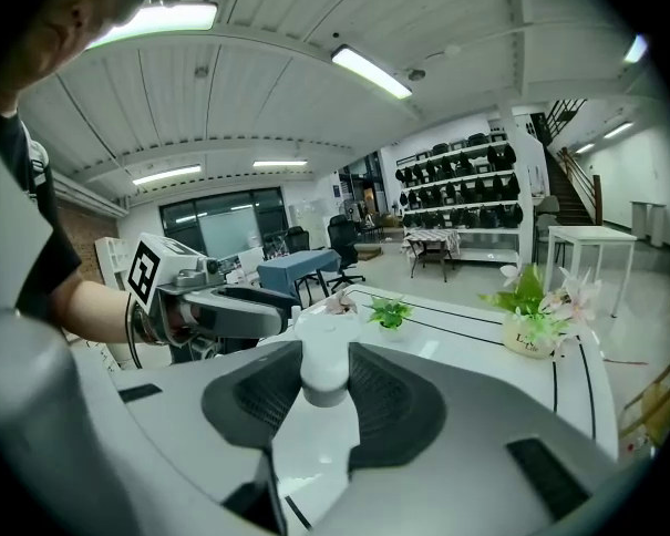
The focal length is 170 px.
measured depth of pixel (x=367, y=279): 2.89 m
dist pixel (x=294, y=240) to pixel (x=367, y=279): 1.63 m
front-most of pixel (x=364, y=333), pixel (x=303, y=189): pixel (x=364, y=333)
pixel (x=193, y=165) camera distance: 1.96 m
